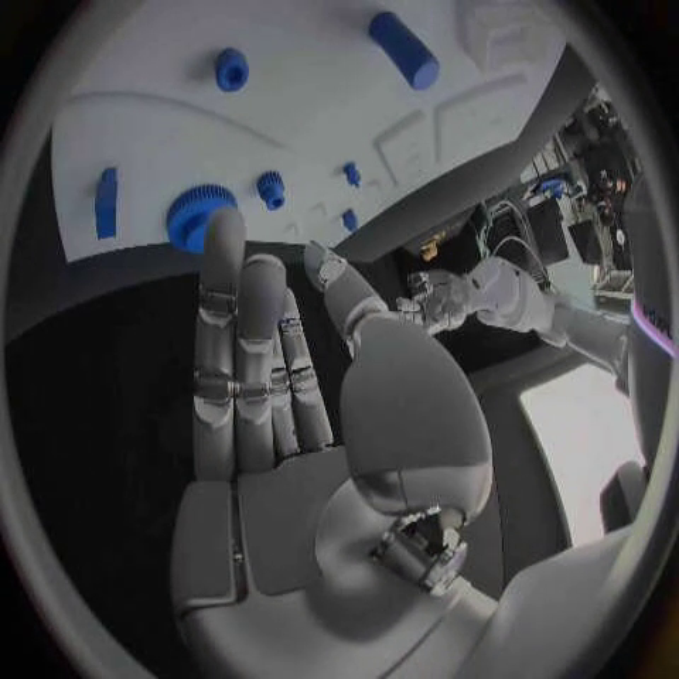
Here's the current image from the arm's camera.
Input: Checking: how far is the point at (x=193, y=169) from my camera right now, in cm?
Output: 8.6cm
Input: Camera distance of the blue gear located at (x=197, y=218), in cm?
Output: 11.0cm
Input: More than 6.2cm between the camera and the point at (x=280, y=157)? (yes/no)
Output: yes
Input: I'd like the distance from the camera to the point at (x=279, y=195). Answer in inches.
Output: 5.2in
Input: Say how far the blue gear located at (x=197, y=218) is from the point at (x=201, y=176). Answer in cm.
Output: 2.6cm
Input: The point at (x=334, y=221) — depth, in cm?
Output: 26.8cm
